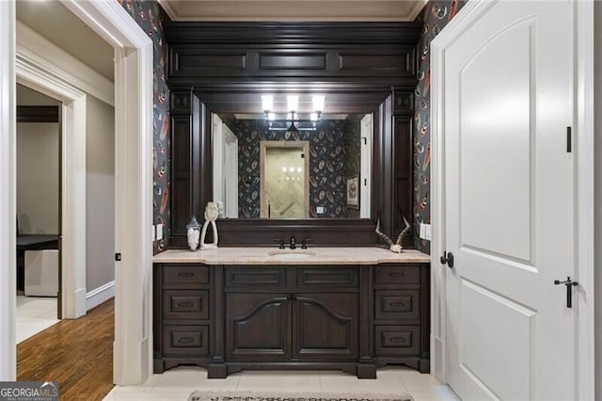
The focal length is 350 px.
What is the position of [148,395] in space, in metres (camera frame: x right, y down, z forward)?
(-1.03, 1.31, 2.38)

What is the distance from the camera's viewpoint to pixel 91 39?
325 centimetres

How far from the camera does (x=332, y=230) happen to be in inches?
127

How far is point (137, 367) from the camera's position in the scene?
251cm

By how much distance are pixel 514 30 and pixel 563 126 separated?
0.62 m

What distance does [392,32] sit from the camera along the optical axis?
3.00 metres

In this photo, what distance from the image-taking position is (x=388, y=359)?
2686 millimetres

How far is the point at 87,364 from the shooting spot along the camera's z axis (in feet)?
9.18

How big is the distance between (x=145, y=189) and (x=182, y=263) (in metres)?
0.60

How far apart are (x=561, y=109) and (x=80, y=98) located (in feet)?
14.3

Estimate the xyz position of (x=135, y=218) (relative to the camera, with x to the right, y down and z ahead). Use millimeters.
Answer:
(-1167, 130, 2506)

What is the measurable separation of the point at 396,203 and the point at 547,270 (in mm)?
1595

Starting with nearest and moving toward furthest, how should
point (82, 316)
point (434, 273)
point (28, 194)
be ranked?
1. point (434, 273)
2. point (82, 316)
3. point (28, 194)

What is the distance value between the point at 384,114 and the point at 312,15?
1.03 metres

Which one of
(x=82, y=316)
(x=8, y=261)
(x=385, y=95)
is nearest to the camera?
(x=8, y=261)

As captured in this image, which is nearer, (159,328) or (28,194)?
(159,328)

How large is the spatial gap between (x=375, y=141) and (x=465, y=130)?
103cm

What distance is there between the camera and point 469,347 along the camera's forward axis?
2201 mm

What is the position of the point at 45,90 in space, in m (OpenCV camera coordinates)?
(-2.51, -1.08, 3.48)

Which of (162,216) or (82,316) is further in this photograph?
(82,316)

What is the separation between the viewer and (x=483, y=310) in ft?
6.72

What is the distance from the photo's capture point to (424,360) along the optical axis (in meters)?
2.69

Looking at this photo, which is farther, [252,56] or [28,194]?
[28,194]
